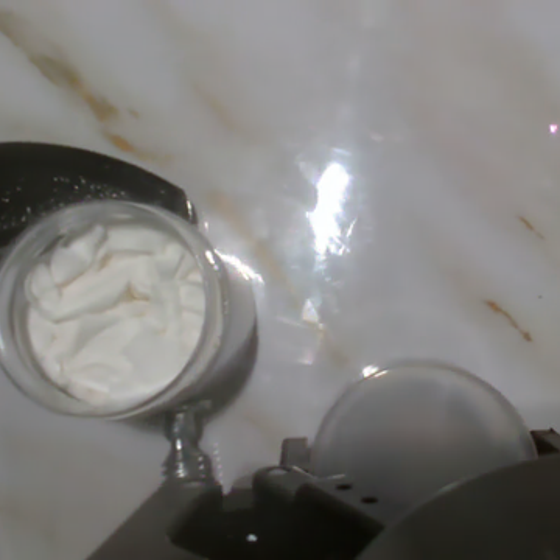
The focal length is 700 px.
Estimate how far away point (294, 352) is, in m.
0.27
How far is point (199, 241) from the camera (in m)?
0.21
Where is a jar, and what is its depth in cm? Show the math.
Pixel: (224, 344)
Opposite edges: (122, 203), (122, 417)
Apparent size = 417 - 203 = 214 px
Physical size: about 6.3 cm
Depth = focal length * physical size / apparent size = 700 * 6.3 / 214 = 20.6 cm
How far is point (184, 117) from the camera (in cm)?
27.4
